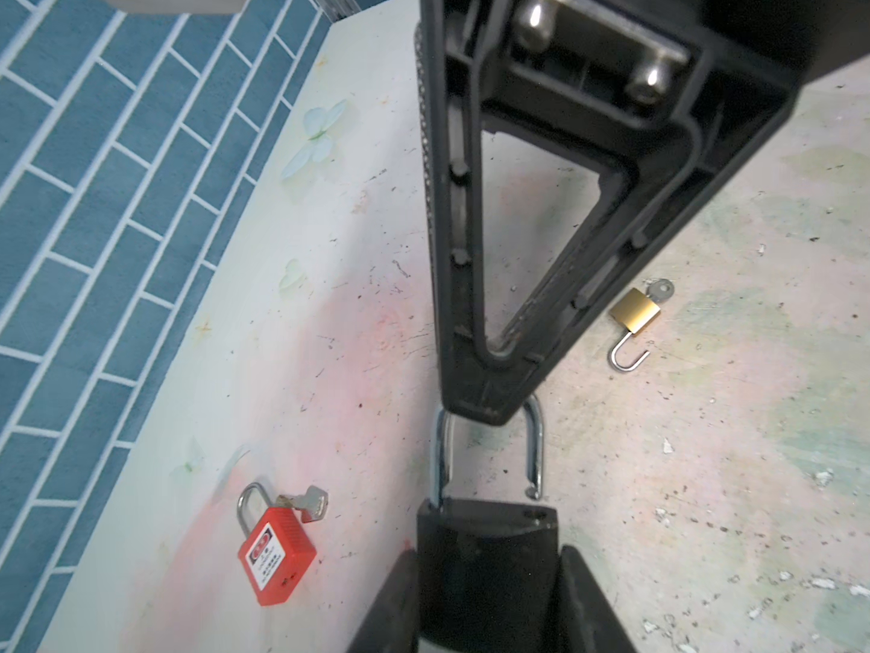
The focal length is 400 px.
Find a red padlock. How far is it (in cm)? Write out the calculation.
Location: (278, 552)
Edge pixels: (238, 555), (301, 527)
Span in pixels = √((301 - 238)² + (555 - 527)²) = 69 px
Actual span ≈ 4.8 cm
Depth = focal length · actual span / span in pixels = 400 · 4.8 / 69 = 27.8 cm
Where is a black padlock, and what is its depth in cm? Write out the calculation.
Location: (487, 545)
Edge pixels: (417, 532), (557, 532)
Span in pixels = 557 - 417 = 140 px
Actual span ≈ 3.1 cm
Depth = focal length · actual span / span in pixels = 400 · 3.1 / 140 = 8.9 cm
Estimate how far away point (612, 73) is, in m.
0.07
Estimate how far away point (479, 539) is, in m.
0.09
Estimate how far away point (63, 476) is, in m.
0.42
